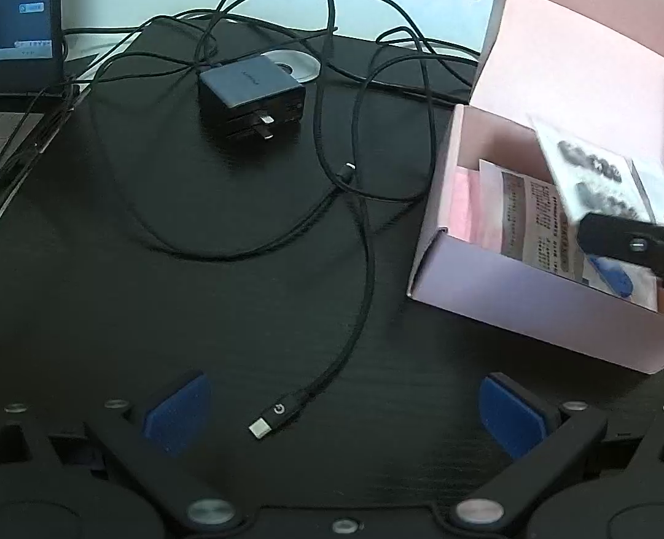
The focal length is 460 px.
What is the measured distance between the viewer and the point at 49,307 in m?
0.212

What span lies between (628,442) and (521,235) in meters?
0.169

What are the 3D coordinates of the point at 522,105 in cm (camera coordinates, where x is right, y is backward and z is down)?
(11.8, -25.7, -10.2)

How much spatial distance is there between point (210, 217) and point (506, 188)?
17.1cm

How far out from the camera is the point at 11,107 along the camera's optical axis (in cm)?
31.4

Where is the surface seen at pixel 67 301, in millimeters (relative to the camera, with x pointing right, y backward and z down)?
(-141, -215, 17)

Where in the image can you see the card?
[590, 176]

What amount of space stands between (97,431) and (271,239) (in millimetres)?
187

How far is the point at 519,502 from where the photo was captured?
0.059 m

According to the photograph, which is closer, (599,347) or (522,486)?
(522,486)

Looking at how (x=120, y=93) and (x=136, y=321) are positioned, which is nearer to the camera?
(x=136, y=321)

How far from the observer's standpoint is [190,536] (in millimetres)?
54

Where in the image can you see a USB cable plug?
(268, 422)

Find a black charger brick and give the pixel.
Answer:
(252, 102)

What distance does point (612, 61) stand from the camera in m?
0.250

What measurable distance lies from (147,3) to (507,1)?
377 millimetres

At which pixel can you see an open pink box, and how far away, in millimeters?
[547,293], 206 millimeters

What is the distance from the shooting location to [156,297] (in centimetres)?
22.6

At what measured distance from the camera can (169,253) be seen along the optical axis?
0.243m

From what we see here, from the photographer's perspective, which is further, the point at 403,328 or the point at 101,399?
the point at 403,328

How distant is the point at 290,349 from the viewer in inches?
8.66
